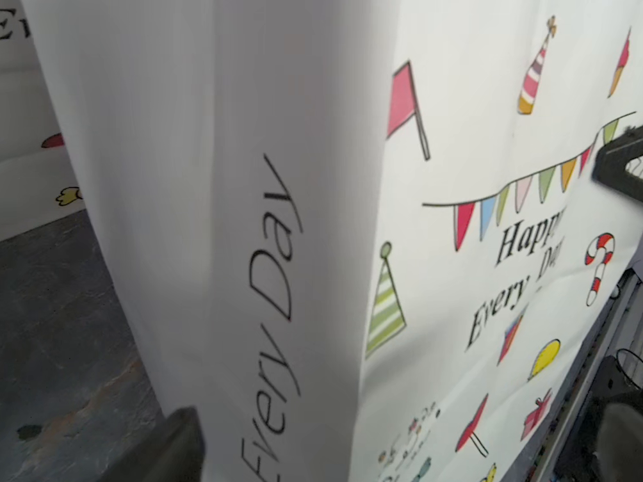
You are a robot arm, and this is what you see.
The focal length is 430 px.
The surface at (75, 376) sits 0.288 m from the camera.
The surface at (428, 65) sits 0.072 m from the camera.
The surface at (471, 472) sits 0.234 m from the camera.
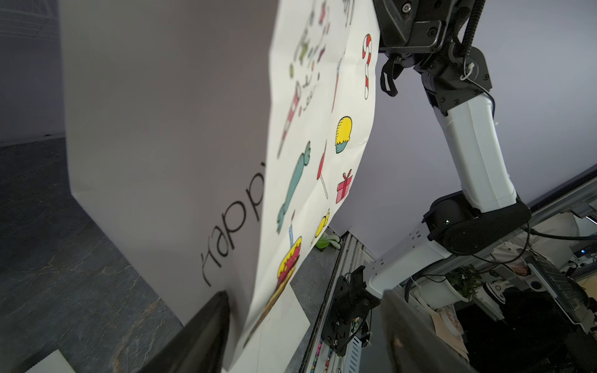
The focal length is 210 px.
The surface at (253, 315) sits 0.095 m from the camera.
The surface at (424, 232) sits 0.388 m from the camera.
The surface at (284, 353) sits 0.426 m from the camera.
